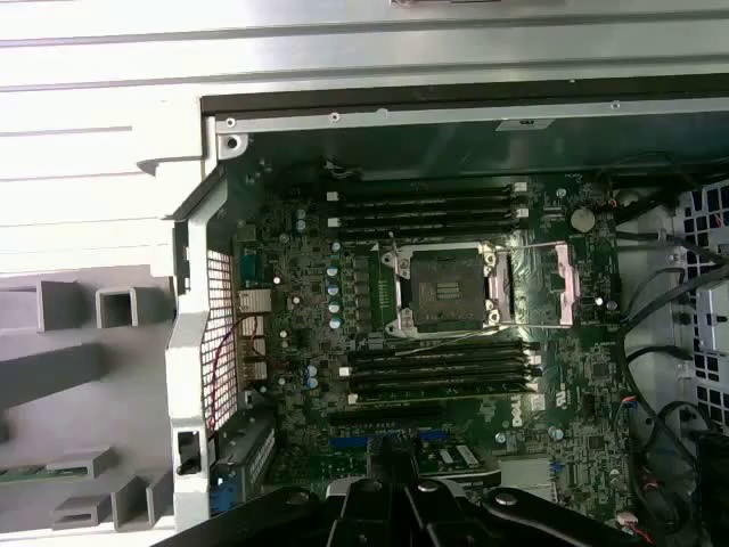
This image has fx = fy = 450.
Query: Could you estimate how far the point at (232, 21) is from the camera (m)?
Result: 0.383 meters.
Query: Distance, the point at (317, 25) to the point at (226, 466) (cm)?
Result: Straight line: 35.1 centimeters.
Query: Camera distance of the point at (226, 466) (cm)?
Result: The depth is 24.8 centimeters.
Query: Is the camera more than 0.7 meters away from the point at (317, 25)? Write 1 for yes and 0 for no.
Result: 0
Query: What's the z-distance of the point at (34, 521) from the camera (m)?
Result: About 0.364 meters.
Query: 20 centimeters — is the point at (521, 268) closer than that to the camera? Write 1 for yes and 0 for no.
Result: 0
